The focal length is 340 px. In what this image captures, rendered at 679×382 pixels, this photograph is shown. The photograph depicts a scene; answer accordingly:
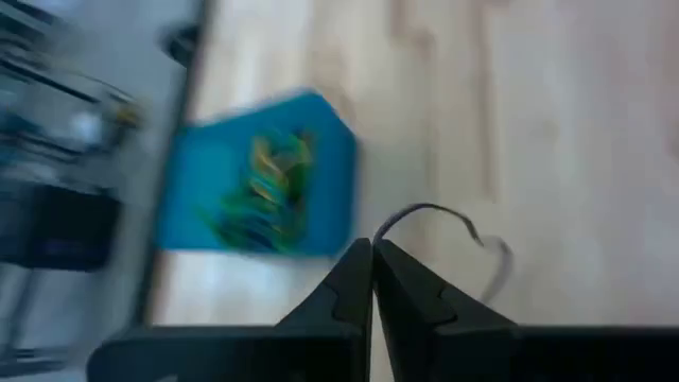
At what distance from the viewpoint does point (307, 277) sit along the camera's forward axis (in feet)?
0.982

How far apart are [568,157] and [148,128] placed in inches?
110.14

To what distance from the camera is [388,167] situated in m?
0.282

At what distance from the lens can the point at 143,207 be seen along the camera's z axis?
7.300 ft

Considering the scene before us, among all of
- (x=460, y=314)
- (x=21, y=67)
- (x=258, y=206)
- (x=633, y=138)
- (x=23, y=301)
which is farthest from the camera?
(x=21, y=67)

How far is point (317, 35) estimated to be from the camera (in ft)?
1.242

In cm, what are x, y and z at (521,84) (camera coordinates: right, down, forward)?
(12.5, -7.6, 23.8)

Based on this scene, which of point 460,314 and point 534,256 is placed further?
point 534,256

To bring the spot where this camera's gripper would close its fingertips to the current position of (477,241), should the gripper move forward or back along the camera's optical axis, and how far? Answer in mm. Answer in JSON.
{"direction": "forward", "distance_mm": 118}

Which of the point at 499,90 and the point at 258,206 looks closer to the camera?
the point at 499,90

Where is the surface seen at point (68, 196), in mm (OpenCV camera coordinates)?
(-1743, 19, 2161)

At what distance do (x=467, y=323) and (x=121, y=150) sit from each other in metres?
3.133

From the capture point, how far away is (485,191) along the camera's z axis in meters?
0.233

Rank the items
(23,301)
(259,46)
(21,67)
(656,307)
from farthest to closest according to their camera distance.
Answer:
(21,67) > (23,301) > (259,46) > (656,307)

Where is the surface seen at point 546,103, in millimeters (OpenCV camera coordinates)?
(135, -60, 225)

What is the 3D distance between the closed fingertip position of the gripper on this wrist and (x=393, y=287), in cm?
2.9

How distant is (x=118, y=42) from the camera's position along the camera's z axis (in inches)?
129.61

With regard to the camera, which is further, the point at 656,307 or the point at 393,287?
the point at 656,307

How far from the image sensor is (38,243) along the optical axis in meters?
2.012

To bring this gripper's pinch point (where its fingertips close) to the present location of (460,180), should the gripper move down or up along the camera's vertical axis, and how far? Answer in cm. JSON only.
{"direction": "up", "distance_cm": 2.8}

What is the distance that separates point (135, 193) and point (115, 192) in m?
0.315

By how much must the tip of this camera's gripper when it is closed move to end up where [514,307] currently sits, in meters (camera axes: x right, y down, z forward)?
(0.093, 0.049, 0.096)

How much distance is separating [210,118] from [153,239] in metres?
0.174

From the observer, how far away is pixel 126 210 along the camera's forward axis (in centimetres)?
234.1

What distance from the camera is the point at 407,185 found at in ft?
0.879

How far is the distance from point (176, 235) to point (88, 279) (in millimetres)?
2667

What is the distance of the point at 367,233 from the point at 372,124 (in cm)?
9.7
